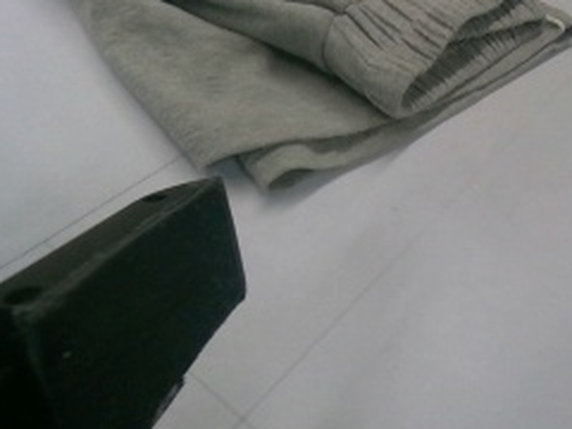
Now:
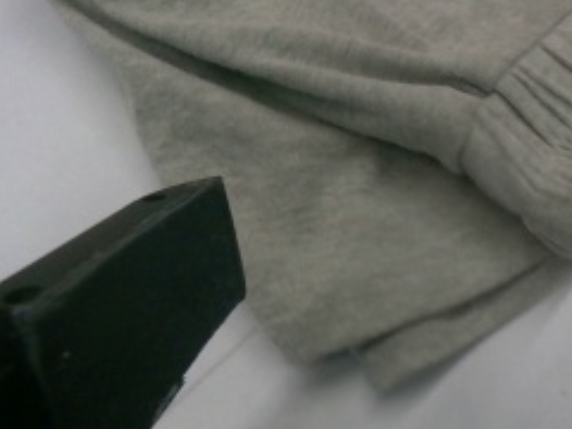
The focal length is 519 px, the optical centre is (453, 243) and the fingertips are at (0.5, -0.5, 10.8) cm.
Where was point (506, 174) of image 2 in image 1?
[351, 57]
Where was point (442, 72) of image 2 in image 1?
out of view
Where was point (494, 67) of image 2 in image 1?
out of view
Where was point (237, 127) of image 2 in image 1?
[170, 22]
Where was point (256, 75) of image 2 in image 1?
out of view
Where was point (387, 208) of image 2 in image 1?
[274, 85]
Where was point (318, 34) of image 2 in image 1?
out of view
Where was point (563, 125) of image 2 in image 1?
[390, 39]
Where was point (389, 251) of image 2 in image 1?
[275, 105]
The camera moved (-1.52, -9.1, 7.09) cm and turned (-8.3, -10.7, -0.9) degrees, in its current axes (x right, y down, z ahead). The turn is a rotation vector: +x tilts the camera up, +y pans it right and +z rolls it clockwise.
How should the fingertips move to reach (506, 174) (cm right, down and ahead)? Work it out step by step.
Match in image 1: (351, 57)
Lens distortion: small
Corrected for the turn = (351, 57) rotated by (8.3, 10.7, 0.9) degrees = (450, -30)
Disparity in y = -30 - 174 = -204 px
Pixels from centre = -30 - 243 = -273 px
Depth = (focal length * move down - pixels from centre * move ahead) / disparity = (519 * (-9.1) - (-273) * 7.09) / (-204) = (-4722.9 - (-1935.57)) / (-204) = -2787.33 / (-204) = 13.7 cm
Right of the camera = (x - centre x) * depth / focal length = (506 - 453) * 13.7 / 519 = 1.4 cm
Down from the camera = (y - centre y) * depth / focal length = (174 - 243) * 13.7 / 519 = -1.8 cm
Offset = (right, down, depth) - fingertips = (1.4, -1.8, 13.7) - (0.5, -0.5, 10.8) = (0.9, -1.3, 2.9) cm
Is that point where the fingertips would close? no
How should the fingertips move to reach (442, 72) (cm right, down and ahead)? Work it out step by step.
Match in image 1: out of view, so can't triangulate
Estimated depth: about 13.8 cm
Right of the camera = (x - centre x) * depth / focal length = (442 - 453) * 13.8 / 519 = -0.3 cm
Down from the camera = (y - centre y) * depth / focal length = (72 - 243) * 13.8 / 519 = -4.5 cm
Offset = (right, down, depth) - fingertips = (-0.3, -4.5, 13.8) - (0.5, -0.5, 10.8) = (-0.8, -4.0, 3.0) cm
Is that point where the fingertips would close? no
